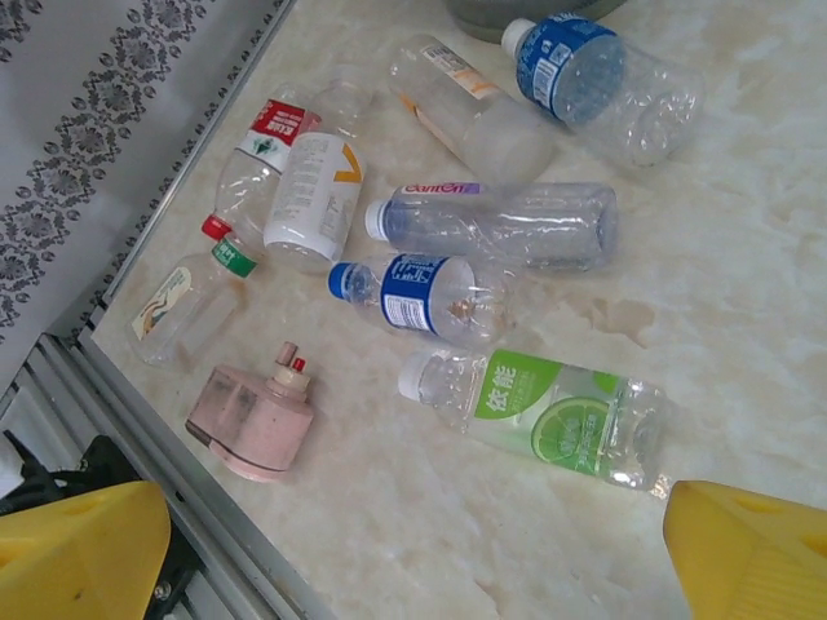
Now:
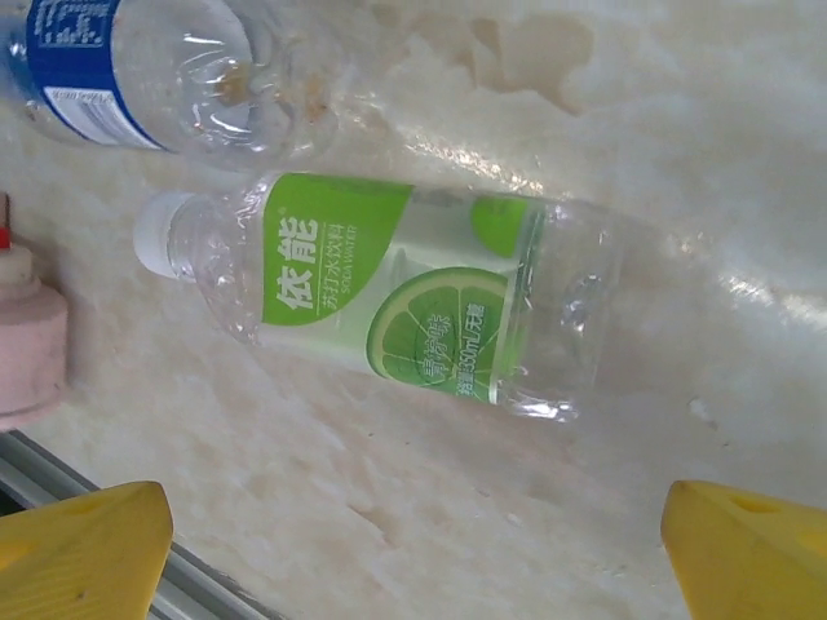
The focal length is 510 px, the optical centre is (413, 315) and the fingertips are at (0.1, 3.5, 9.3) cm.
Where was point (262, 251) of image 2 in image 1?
[483, 381]
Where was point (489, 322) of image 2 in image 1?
[598, 424]
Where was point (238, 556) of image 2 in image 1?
[372, 617]
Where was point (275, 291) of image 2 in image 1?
[486, 400]
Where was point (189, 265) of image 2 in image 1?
[427, 390]
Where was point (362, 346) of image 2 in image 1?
[529, 432]
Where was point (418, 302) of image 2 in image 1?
[562, 412]
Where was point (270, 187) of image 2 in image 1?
[491, 353]
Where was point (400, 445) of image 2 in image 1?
[520, 533]
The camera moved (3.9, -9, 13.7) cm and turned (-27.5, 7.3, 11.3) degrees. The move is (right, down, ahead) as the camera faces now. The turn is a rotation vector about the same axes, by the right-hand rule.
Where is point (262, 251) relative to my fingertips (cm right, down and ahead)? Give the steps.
Match in image 1: (483, 381)
Lens distortion: small
Without the rotation = (483, 381) rotated by (27.5, -7.3, -11.3) degrees = (406, 120)
Shift in x = 406 - 262 = 144 px
Pixels from centre = 406 - 413 = -7 px
Depth = (focal length × move right - pixels from centre × move ahead) / shift = (510 × 3.9 - (-7) × 13.7) / 144 = (1989 - (-95.9)) / 144 = 2084.9 / 144 = 14.5 cm
Right of the camera = (x - centre x) × depth / focal length = (262 - 413) × 14.5 / 510 = -4.3 cm
Down from the camera = (y - centre y) × depth / focal length = (251 - 315) × 14.5 / 510 = -1.8 cm
From the fingertips = (right, down, depth) - fingertips = (-4.3, -1.8, 14.5) - (0.1, 3.5, 9.3) = (-4.4, -5.3, 5.2) cm
Is that point where the fingertips would close? no
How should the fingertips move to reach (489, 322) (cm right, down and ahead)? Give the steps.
Match in image 1: (598, 424)
Lens distortion: small
Without the rotation = (598, 424) rotated by (27.5, -7.3, -11.3) degrees = (524, 144)
Shift in y = 144 - 322 = -178 px
Pixels from centre = 144 - 315 = -171 px
Depth = (focal length × move down - pixels from centre × move ahead) / shift = (510 × (-9) - (-171) × 13.7) / (-178) = (-4590 - (-2342.7)) / (-178) = -2247.3 / (-178) = 12.6 cm
Right of the camera = (x - centre x) × depth / focal length = (489 - 413) × 12.6 / 510 = 1.9 cm
Down from the camera = (y - centre y) × depth / focal length = (322 - 315) × 12.6 / 510 = 0.2 cm
From the fingertips = (right, down, depth) - fingertips = (1.9, 0.2, 12.6) - (0.1, 3.5, 9.3) = (1.8, -3.3, 3.3) cm
Is that point where the fingertips would close? no
